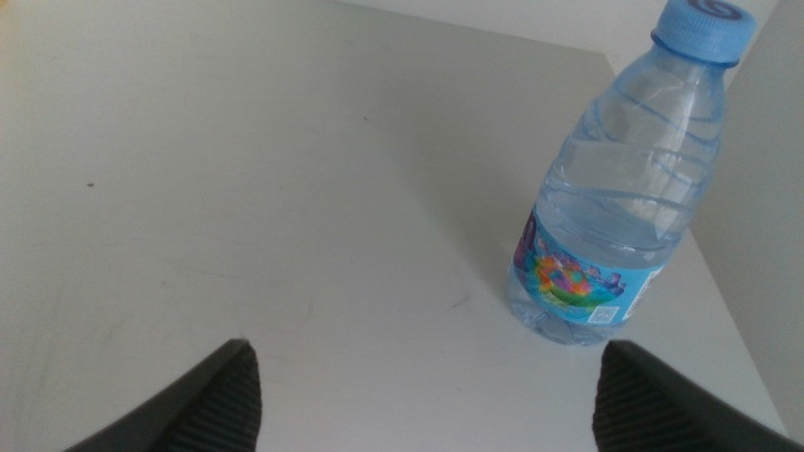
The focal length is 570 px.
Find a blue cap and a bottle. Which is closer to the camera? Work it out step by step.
Blue cap: at (705, 29), depth ≈ 19.6 cm
Bottle: at (630, 173), depth ≈ 22.8 cm
Depths: 19.6 < 22.8
Closer to the camera: blue cap
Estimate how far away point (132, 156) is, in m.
0.340
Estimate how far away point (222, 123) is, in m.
0.382
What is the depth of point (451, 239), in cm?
33.8
